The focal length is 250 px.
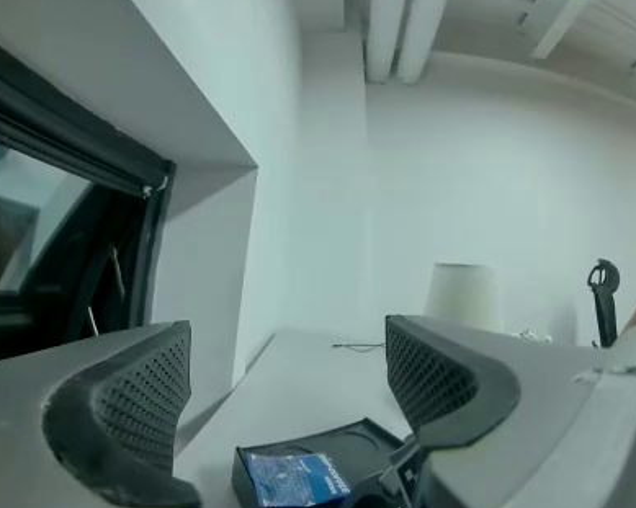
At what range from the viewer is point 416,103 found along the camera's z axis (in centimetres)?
130.8

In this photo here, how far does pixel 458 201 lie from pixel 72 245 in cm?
173.1

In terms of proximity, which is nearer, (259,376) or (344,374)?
(259,376)

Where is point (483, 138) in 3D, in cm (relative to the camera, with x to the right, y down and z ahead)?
(103.6, -64.2, 128.2)

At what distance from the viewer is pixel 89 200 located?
564mm

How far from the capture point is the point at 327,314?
46.38 inches

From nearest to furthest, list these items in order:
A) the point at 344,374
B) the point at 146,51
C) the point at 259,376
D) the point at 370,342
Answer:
the point at 146,51
the point at 259,376
the point at 344,374
the point at 370,342

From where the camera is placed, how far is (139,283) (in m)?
0.584

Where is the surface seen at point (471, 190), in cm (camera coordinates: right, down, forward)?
(87.8, -31.7, 128.3)

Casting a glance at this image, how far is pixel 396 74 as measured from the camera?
130.7cm

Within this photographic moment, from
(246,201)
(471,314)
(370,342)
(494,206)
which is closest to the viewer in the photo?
(471,314)

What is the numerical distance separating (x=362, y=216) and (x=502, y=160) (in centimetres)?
97.6

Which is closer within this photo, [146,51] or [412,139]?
[146,51]

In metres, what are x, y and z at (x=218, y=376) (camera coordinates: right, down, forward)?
(-0.250, 0.337, 0.619)

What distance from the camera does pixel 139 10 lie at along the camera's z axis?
0.427 feet

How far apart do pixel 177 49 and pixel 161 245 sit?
0.564 meters

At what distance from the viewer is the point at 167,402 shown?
0.096 metres

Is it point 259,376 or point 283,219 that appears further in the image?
point 283,219

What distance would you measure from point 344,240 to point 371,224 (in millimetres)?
214

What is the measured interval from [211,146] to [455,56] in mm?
1716

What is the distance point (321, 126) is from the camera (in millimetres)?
1204

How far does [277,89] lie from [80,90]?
0.615 meters

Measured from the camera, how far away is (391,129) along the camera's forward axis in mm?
1314
